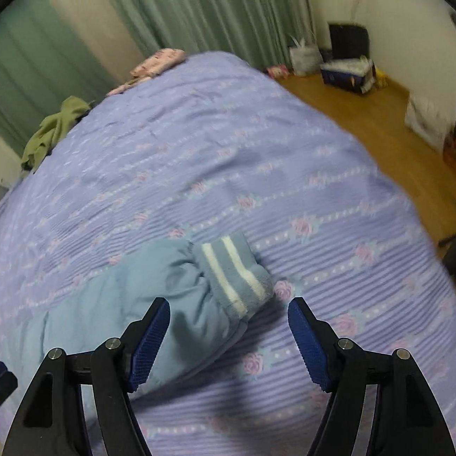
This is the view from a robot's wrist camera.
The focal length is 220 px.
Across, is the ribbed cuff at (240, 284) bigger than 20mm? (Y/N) Y.
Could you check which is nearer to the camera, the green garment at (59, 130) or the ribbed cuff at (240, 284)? ribbed cuff
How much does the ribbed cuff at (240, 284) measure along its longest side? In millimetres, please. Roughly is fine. 57
